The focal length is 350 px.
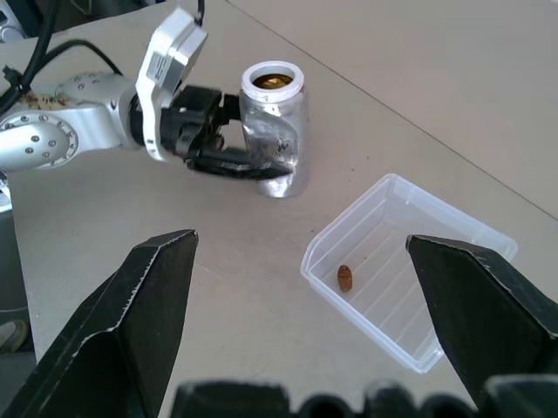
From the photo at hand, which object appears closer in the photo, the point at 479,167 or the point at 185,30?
the point at 185,30

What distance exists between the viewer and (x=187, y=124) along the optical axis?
0.834 feet

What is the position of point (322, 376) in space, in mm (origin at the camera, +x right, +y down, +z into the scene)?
(32, 114, 234)

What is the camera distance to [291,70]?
27.9 cm

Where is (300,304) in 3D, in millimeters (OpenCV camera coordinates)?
(20, 75, 271)

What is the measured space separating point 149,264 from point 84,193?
1.068 ft

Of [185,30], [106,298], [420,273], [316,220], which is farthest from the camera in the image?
[316,220]

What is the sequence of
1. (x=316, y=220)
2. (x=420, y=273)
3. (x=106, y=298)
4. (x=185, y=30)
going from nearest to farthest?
1. (x=106, y=298)
2. (x=420, y=273)
3. (x=185, y=30)
4. (x=316, y=220)

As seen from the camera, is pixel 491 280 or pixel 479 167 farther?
pixel 479 167

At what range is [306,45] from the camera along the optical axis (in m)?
0.510

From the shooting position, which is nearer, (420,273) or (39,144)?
(420,273)

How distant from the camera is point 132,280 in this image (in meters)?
0.067

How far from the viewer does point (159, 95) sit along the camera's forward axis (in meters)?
0.250

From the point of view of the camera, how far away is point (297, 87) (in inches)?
10.52

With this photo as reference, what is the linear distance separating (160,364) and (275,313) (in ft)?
0.657

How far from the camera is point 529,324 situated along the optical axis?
60 millimetres

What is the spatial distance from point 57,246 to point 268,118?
0.740 feet

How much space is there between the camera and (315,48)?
1.650 ft

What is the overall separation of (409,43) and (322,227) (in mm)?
337

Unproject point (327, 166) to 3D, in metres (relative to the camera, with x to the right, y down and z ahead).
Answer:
(0.055, -0.044, 0.360)

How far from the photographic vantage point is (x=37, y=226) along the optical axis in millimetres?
328

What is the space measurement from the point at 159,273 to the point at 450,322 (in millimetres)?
69
